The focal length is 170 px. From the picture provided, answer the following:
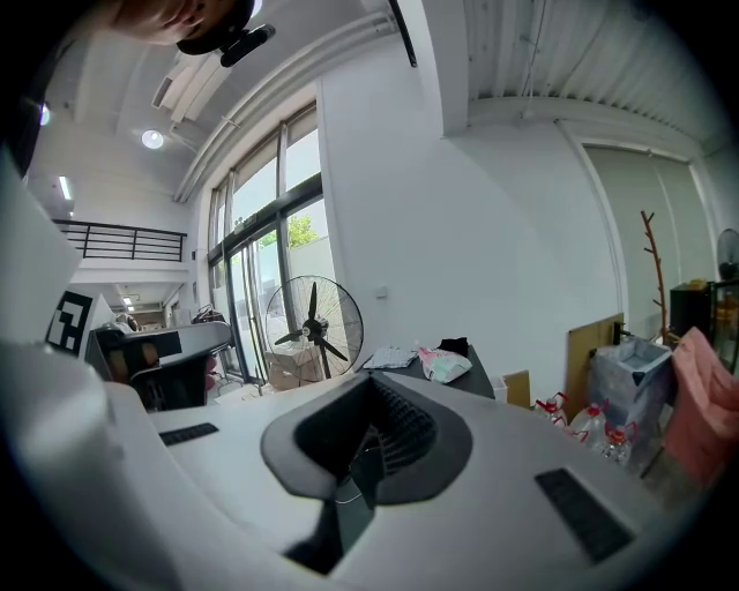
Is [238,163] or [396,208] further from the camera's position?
[238,163]

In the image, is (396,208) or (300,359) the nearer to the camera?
(396,208)

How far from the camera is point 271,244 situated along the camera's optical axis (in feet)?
8.387

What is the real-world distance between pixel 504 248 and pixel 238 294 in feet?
13.712

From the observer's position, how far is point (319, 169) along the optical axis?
215.6 centimetres

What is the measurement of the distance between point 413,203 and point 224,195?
507.2 centimetres

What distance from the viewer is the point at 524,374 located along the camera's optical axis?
103.5cm

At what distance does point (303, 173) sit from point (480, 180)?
243.7 cm

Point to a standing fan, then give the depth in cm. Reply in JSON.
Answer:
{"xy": [308, 327], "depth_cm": 131.6}

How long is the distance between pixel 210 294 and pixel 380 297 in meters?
4.736

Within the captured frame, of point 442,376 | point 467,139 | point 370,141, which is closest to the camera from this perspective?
point 442,376

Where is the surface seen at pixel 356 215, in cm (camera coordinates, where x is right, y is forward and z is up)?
(-13.9, 157.1, 71.6)

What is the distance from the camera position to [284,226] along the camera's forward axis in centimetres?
242.1

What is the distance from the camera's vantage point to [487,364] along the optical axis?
1.197m

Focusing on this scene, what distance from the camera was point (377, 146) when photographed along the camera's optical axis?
1.444 meters

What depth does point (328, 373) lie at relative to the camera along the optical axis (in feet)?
4.718

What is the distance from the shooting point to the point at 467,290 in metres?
1.250

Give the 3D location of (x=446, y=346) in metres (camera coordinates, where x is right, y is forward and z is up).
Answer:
(0.482, 1.037, -0.360)
